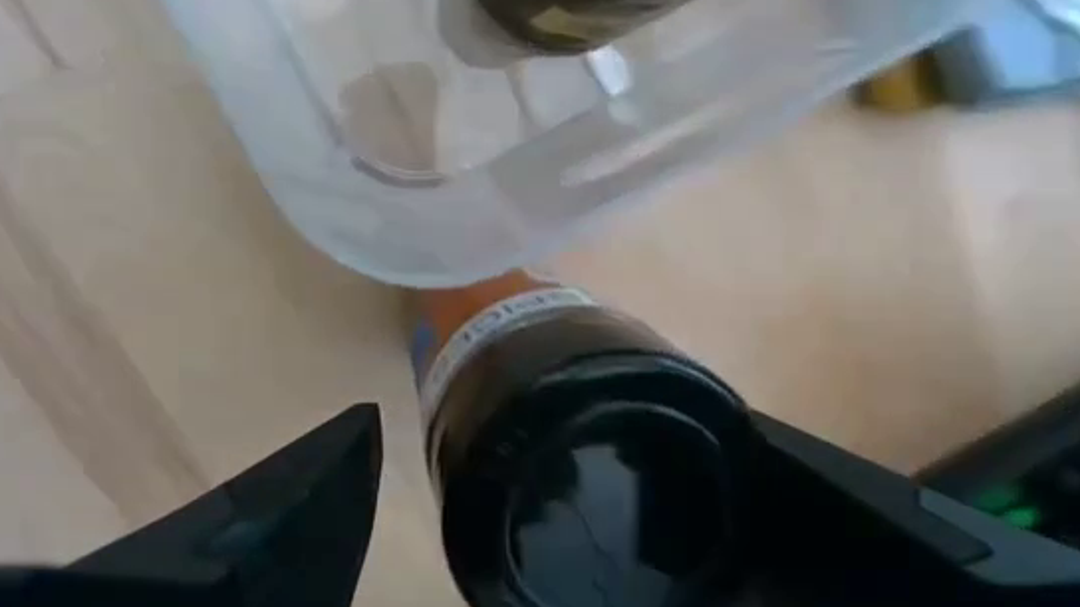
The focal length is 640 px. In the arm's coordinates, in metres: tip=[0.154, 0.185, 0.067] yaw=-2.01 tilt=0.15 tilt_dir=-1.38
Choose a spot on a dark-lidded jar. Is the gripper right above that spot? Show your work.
Dark-lidded jar: at (586, 492)
Going straight down, the gripper lands at: (558, 432)
Gap right in the picture: about -0.003 m
Gap up in the picture: about 0.006 m (measured parallel to the ground, though from here the point appears below the landing spot)
Picture right, in the arm's axes = (cos(yaw), sin(yaw)) = (cos(-2.01), sin(-2.01)) = (-0.425, -0.905)
Picture up, in the arm's axes = (-sin(yaw), cos(yaw)) = (0.905, -0.425)
Move = gap right * picture right + gap up * picture up = -0.003 * (-0.425, -0.905) + 0.006 * (0.905, -0.425) = (0.007, 0.000) m
New position = tip + move = (0.154, 0.185) + (0.007, 0.000) = (0.161, 0.185) m
Length of the move = sqrt(0.007^2 + 0.000^2) = 0.007 m
Lined up (within 0.02 m)? 0.007 < 0.02, so yes
